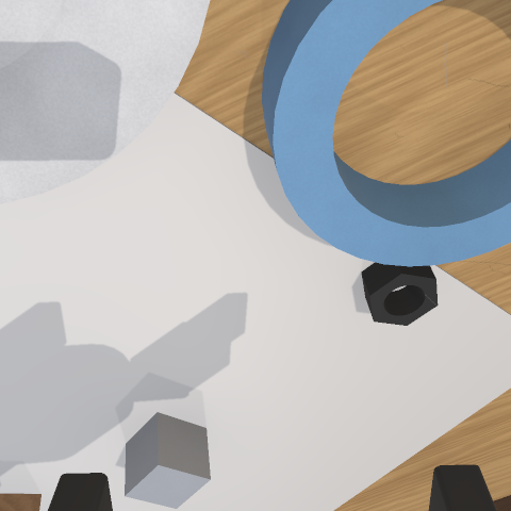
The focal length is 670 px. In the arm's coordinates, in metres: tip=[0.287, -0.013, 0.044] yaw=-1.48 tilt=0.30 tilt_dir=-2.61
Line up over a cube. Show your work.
Cube: pixel (166, 461)
Where the gripper would land: (219, 157)
Error right in the picture ≈ -0.032 m
Error up in the picture ≈ -0.133 m
Picture right, in the arm's axes = (cos(yaw), sin(yaw)) = (cos(-1.48), sin(-1.48)) = (0.091, -0.996)
Picture up, in the arm's axes = (-sin(yaw), cos(yaw)) = (0.996, 0.091)
Move = error right × picture right + error up × picture up = -0.032 × (0.091, -0.996) + (-0.133) × (0.996, 0.091) = (-0.135, 0.020) m
Goal = tip + move = (0.287, -0.013) + (-0.135, 0.020) = (0.152, 0.007) m
Length of the move = √((-0.135)² + 0.020²) = 0.136 m
Lined up before moving (within 0.02 m)? 0.136 ≥ 0.02, so no
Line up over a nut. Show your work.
Nut: pixel (401, 299)
Where the gripper would land: (219, 157)
Error right in the picture ≈ 0.068 m
Error up in the picture ≈ -0.068 m
Picture right, in the arm's axes = (cos(yaw), sin(yaw)) = (cos(-1.48), sin(-1.48)) = (0.091, -0.996)
Picture up, in the arm's axes = (-sin(yaw), cos(yaw)) = (0.996, 0.091)
Move = error right × picture right + error up × picture up = 0.068 × (0.091, -0.996) + (-0.068) × (0.996, 0.091) = (-0.062, -0.074) m
Goal = tip + move = (0.287, -0.013) + (-0.062, -0.074) = (0.225, -0.087) m
Length of the move = √((-0.062)² + (-0.074)²) = 0.097 m
Lined up before moving (within 0.02 m)? 0.097 ≥ 0.02, so no
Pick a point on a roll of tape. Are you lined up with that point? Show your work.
Roll of tape: pixel (479, 195)
Where the gripper would land: (219, 157)
Error right in the picture ≈ 0.085 m
Error up in the picture ≈ -0.013 m
Picture right, in the arm's axes = (cos(yaw), sin(yaw)) = (cos(-1.48), sin(-1.48)) = (0.091, -0.996)
Picture up, in the arm's axes = (-sin(yaw), cos(yaw)) = (0.996, 0.091)
Move = error right × picture right + error up × picture up = 0.085 × (0.091, -0.996) + (-0.013) × (0.996, 0.091) = (-0.005, -0.086) m
Goal = tip + move = (0.287, -0.013) + (-0.005, -0.086) = (0.282, -0.099) m
Length of the move = √((-0.005)² + (-0.086)²) = 0.086 m
Lined up (within 0.02 m)? 0.086 ≥ 0.02, so no
